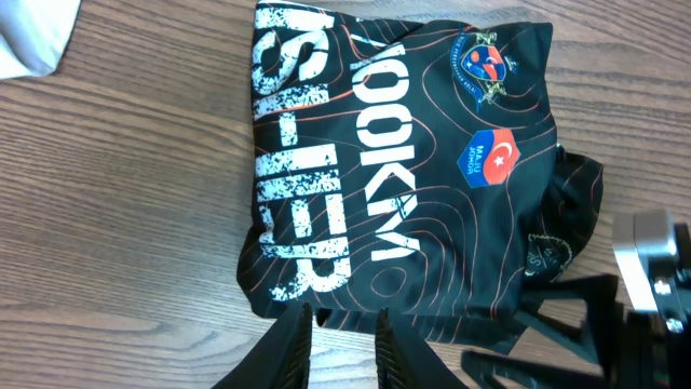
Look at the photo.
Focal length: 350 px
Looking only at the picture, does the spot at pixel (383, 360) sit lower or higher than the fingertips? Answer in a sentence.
The spot at pixel (383, 360) is lower in the picture.

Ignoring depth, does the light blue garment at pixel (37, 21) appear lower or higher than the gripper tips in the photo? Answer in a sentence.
The light blue garment at pixel (37, 21) is higher in the photo.

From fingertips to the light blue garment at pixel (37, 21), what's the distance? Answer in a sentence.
It measures 236 millimeters.

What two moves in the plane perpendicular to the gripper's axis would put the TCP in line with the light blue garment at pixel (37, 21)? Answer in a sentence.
You'd move 171 millimeters to the left and 74 millimeters up.

